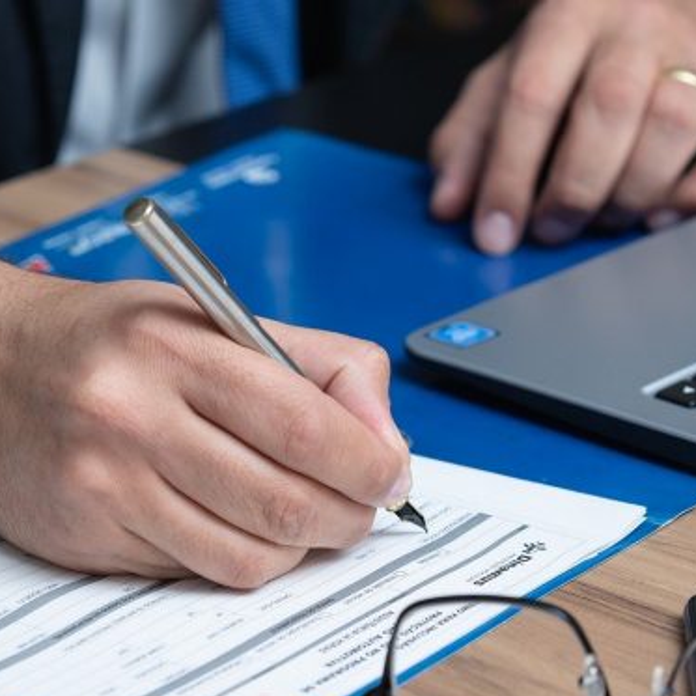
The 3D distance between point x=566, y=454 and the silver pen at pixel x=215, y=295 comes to 173 millimeters.
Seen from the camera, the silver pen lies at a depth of 985 millimeters.
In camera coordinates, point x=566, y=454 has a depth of 1092 millimeters.
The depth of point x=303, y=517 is 989 millimeters.
